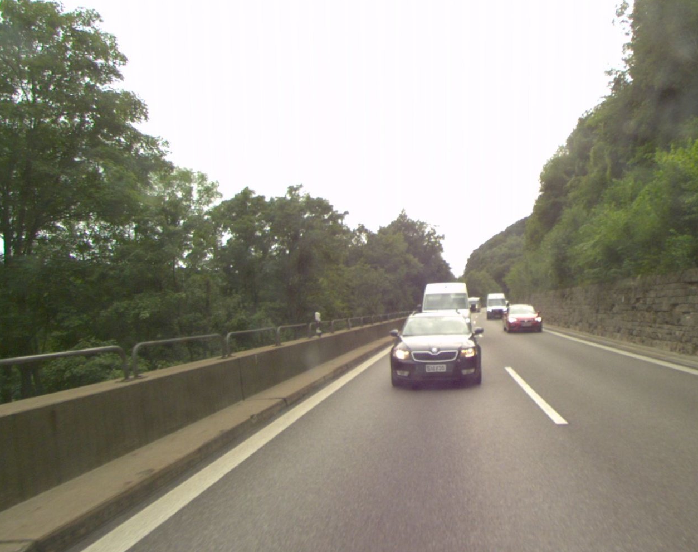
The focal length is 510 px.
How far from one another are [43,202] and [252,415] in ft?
53.5

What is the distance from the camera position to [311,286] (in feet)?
107

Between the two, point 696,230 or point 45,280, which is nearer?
point 696,230

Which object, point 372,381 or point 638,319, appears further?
point 638,319

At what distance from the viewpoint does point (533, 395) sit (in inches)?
336

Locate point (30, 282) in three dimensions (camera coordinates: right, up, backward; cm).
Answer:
(-919, -27, -1705)

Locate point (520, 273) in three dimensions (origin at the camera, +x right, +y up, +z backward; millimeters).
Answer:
(18179, 310, -51029)

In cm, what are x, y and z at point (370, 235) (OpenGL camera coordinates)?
(329, 506, -6550)

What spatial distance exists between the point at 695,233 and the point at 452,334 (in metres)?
7.62

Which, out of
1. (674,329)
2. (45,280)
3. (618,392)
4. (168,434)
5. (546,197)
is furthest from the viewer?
(546,197)

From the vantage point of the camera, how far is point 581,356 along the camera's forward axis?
13.7 m

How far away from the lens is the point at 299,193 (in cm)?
2914

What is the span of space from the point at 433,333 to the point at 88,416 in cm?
941

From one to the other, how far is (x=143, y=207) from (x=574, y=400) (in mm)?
17801

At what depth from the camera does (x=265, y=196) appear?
3135 cm

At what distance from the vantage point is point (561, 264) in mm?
27873

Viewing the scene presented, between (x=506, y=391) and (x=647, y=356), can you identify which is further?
(x=647, y=356)

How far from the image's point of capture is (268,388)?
9631 millimetres

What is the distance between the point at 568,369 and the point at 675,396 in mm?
3917

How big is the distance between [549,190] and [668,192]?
63.3 meters

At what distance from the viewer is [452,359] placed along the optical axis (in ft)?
32.7

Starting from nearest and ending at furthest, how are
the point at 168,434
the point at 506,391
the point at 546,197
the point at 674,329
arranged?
1. the point at 168,434
2. the point at 506,391
3. the point at 674,329
4. the point at 546,197

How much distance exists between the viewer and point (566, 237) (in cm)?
2771
